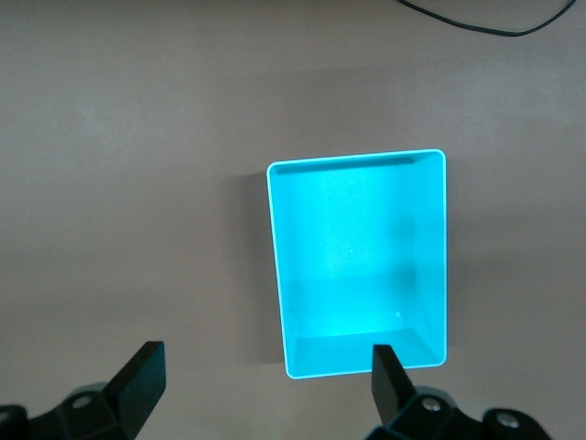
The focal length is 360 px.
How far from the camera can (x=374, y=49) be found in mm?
547

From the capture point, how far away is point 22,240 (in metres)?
0.58

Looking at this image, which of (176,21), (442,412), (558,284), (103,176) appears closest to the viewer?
(442,412)

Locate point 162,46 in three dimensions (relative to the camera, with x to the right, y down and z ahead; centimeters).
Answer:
(-20.4, -26.9, 54.0)

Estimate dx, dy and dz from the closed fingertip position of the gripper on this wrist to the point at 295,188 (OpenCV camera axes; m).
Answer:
(0.011, -0.113, 0.415)

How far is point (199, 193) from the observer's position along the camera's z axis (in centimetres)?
57.9

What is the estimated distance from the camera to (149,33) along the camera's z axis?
536 mm

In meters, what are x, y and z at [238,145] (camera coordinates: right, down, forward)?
(-0.091, -0.122, 0.567)

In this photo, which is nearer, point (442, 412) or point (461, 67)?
point (442, 412)

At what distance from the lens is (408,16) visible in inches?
21.28

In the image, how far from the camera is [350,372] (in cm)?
53.1

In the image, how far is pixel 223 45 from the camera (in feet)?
1.78

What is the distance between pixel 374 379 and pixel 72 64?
24.64 inches

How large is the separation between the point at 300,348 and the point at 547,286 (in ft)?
1.47

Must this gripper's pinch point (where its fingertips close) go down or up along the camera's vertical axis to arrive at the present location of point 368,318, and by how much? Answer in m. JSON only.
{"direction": "down", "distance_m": 0.110}

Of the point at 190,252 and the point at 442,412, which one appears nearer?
the point at 442,412

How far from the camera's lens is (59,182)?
571 millimetres

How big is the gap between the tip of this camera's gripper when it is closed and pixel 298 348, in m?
0.46

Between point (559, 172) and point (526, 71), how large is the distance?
175 mm

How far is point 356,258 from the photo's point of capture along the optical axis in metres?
0.60

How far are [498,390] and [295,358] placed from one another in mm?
398

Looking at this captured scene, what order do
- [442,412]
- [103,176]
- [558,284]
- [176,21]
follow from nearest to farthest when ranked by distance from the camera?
[442,412], [176,21], [103,176], [558,284]

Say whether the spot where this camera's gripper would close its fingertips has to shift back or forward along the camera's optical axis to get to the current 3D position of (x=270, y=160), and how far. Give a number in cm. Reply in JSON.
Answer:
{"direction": "forward", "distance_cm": 40.9}

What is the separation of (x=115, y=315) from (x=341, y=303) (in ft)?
1.28

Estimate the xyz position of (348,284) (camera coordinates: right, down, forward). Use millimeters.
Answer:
(91, 109, 610)

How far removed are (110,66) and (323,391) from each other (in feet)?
2.14

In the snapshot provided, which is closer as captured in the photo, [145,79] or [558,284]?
[145,79]
